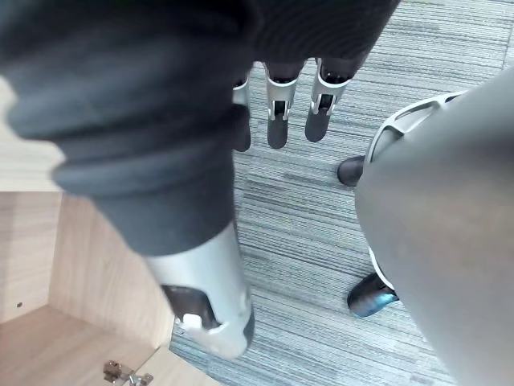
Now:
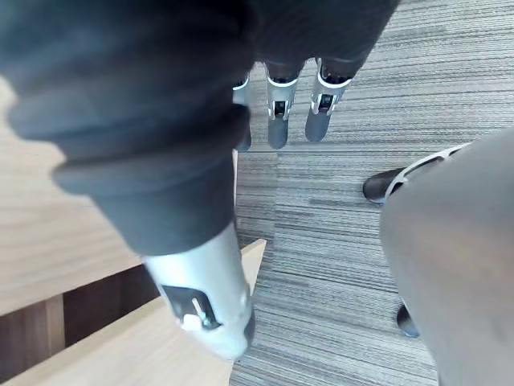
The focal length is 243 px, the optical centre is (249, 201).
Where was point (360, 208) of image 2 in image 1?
[331, 189]
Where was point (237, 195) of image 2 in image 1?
hidden
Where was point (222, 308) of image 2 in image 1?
on the gripper
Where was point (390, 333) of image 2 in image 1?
[339, 312]
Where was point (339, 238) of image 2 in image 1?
[306, 216]
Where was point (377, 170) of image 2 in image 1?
[353, 153]
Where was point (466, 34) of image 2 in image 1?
[456, 36]
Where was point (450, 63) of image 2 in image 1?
[437, 61]
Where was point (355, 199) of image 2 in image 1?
[328, 178]
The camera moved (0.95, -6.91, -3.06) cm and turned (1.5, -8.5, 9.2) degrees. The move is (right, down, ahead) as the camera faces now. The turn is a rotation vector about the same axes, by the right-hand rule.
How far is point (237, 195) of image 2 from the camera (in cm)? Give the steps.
In image 1: hidden, so can't triangulate
Depth ≈ 68.6 cm
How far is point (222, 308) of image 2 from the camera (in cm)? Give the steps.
In image 1: it moves with the camera, so can't triangulate
Depth ≈ 6.7 cm
